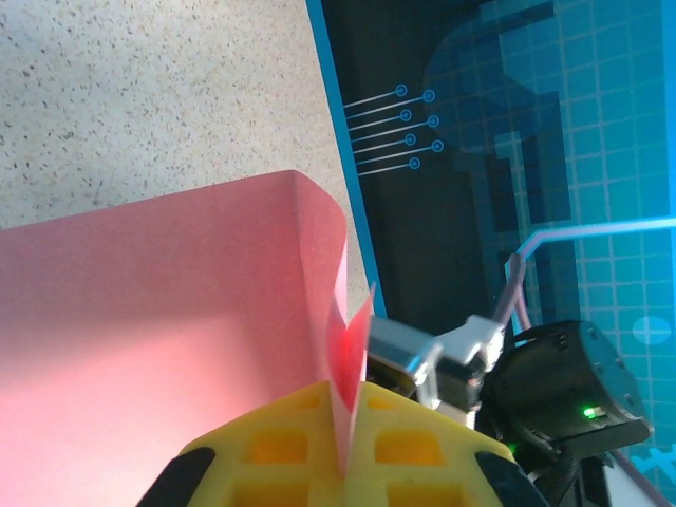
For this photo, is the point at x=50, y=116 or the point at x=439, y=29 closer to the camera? The point at x=50, y=116.
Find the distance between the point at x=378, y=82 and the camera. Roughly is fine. 638mm.
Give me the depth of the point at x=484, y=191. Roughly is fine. 617mm.
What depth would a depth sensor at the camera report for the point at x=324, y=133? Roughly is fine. 578mm.
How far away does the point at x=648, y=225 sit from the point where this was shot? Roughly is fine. 536mm.
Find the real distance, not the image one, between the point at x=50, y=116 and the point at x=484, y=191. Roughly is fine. 541mm.
